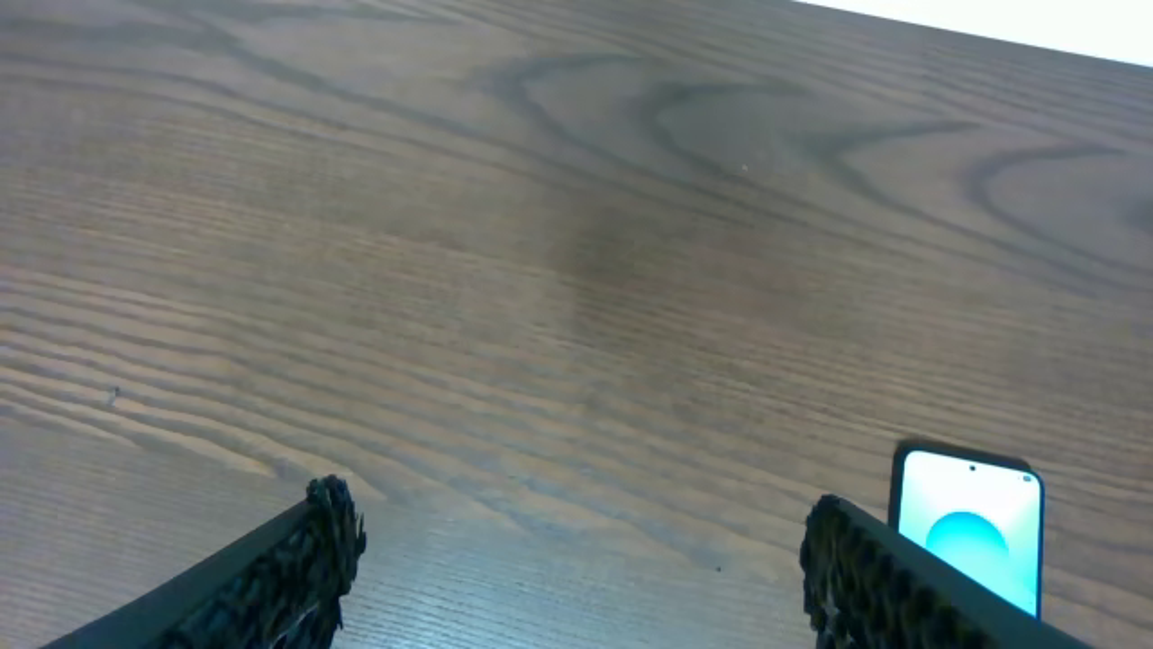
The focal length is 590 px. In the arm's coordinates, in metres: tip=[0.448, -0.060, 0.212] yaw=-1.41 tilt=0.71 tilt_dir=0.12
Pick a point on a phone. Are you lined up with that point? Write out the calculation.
Phone: pixel (966, 494)
Spot straight below the gripper: (561, 493)
Error right in the picture ≈ 0.210 m
Error up in the picture ≈ 0.000 m
Picture right, in the arm's axes = (cos(yaw), sin(yaw)) = (cos(-1.41), sin(-1.41)) = (0.160, -0.987)
Picture up, in the arm's axes = (-sin(yaw), cos(yaw)) = (0.987, 0.160)
Move = error right * picture right + error up * picture up = 0.210 * (0.160, -0.987) + 0.000 * (0.987, 0.160) = (0.034, -0.207) m
Target = tip + move = (0.448, -0.060) + (0.034, -0.207) = (0.482, -0.267) m
Length of the move = sqrt(0.034^2 + (-0.207)^2) = 0.210 m
Lined up (within 0.02 m)? 0.210 >= 0.02, so no
